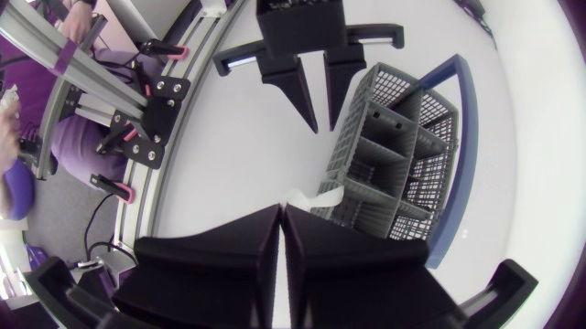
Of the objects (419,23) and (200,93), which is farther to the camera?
(419,23)

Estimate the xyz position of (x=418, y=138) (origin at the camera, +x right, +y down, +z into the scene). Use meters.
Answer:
(0.182, -0.021, 0.239)

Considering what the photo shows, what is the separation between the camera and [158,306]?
27 millimetres

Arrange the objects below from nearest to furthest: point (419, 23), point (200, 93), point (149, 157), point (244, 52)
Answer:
point (244, 52), point (149, 157), point (200, 93), point (419, 23)

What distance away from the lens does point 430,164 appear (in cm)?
25.9

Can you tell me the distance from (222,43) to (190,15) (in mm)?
140

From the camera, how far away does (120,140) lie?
0.280 metres

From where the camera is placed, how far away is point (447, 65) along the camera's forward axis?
0.167 metres

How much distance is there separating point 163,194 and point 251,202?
0.160 m

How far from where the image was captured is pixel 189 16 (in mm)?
373

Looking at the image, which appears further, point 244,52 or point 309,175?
point 309,175

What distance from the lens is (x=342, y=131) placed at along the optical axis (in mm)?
316

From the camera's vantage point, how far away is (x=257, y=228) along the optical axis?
6.5 cm

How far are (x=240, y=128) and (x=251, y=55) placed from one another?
191 millimetres

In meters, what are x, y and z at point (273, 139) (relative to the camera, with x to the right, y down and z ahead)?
(-0.018, -0.024, 0.338)

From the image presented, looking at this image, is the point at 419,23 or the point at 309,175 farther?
the point at 419,23

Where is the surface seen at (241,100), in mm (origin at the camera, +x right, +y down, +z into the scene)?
(-76, -93, 350)

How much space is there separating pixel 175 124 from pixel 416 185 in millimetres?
398

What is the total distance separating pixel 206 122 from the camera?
0.344m

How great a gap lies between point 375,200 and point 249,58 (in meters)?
0.209

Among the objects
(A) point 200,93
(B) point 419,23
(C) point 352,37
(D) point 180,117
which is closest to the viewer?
(C) point 352,37

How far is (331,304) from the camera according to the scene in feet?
0.103

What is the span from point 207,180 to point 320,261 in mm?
320
